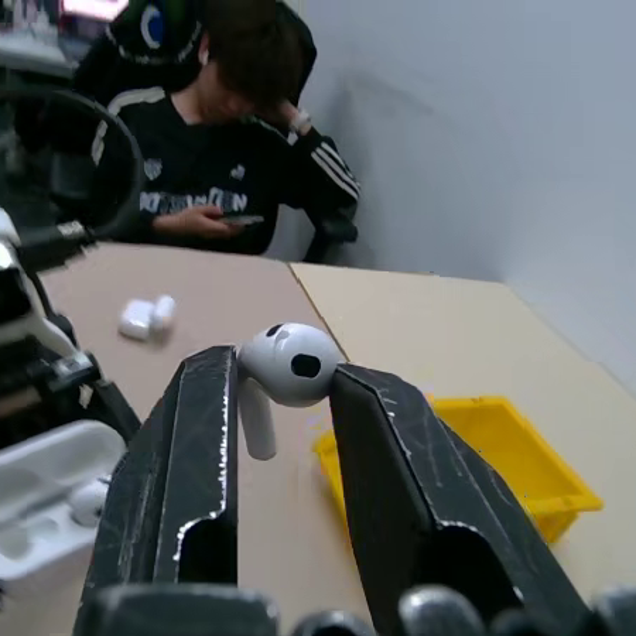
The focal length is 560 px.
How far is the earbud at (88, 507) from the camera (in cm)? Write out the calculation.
Actual size: about 1.3 cm
Edge pixels: (88, 482), (88, 526)
Size in pixels = 526 - 482 = 44 px
Depth = focal length * actual size / size in pixels = 560 * 1.3 / 44 = 16.5 cm
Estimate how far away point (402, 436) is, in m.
0.069
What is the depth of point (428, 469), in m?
0.065
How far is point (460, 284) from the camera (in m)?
0.825
